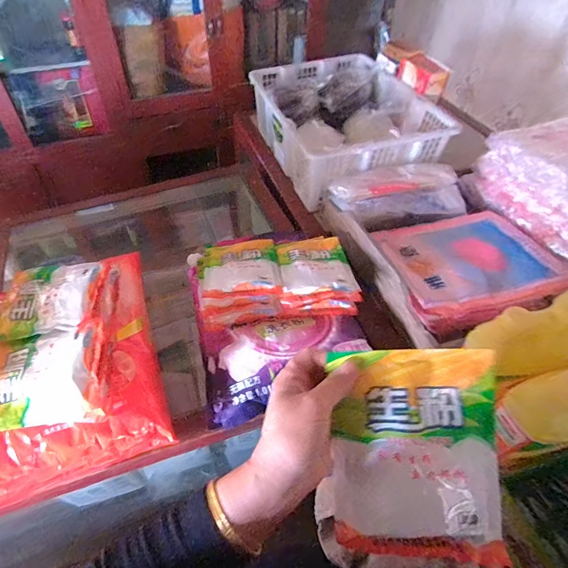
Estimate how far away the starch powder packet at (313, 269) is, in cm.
65.8
